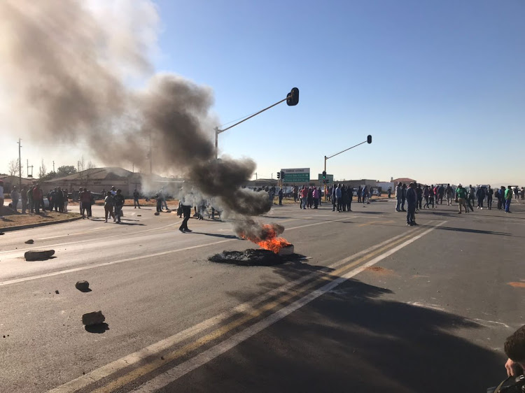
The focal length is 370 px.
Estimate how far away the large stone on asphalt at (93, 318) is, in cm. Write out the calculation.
Opposite edges: (81, 321), (105, 316)
True size ≈ 27.7 cm
Apparent size = √((105 - 81)² + (321 - 316)²) = 25 px
Depth = focal length · true size / apparent size = 370 · 27.7 / 25 = 410.0 cm
